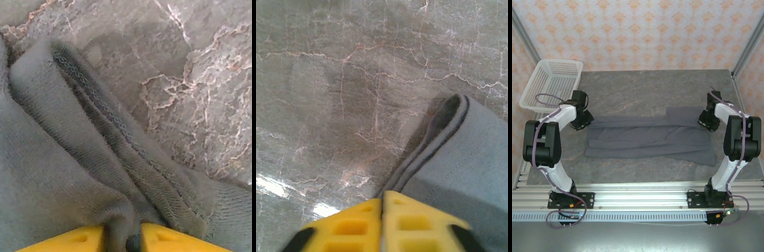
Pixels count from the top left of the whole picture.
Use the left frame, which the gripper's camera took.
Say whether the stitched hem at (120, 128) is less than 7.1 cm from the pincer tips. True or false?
true
